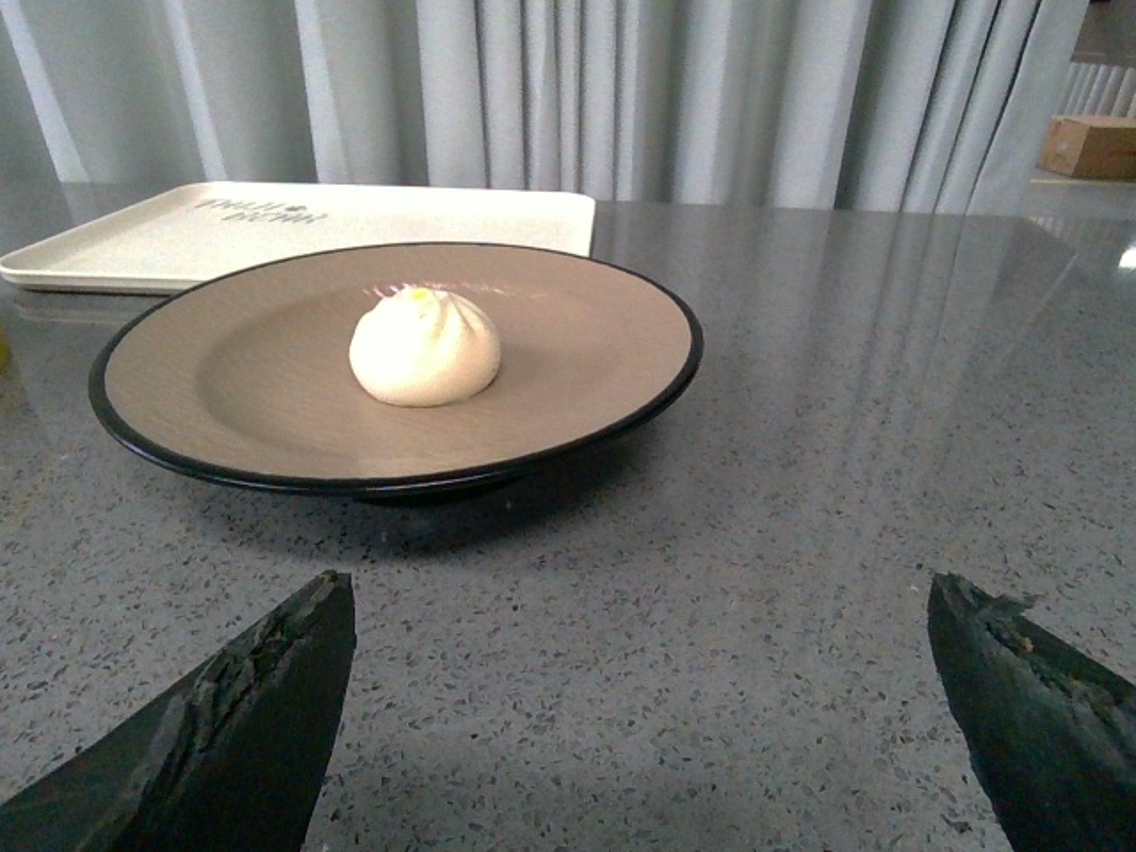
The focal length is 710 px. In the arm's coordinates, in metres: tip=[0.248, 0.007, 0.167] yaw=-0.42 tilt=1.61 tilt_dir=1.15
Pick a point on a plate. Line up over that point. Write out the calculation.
Plate: pixel (226, 386)
Where the gripper would land: below the picture
Offset right in the picture ≈ -0.137 m
Offset up in the picture ≈ 0.162 m
Picture right, in the arm's axes = (cos(yaw), sin(yaw)) = (cos(-0.42), sin(-0.42)) = (0.913, -0.408)
Picture up, in the arm's axes = (-sin(yaw), cos(yaw)) = (0.408, 0.913)
Move = offset right × picture right + offset up × picture up = -0.137 × (0.913, -0.408) + 0.162 × (0.408, 0.913) = (-0.059, 0.204) m
New position = tip + move = (0.248, 0.007) + (-0.059, 0.204) = (0.189, 0.211) m
Length of the move = √((-0.059)² + 0.204²) = 0.212 m
Lined up already (within 0.02 m)? 0.212 ≥ 0.02, so no
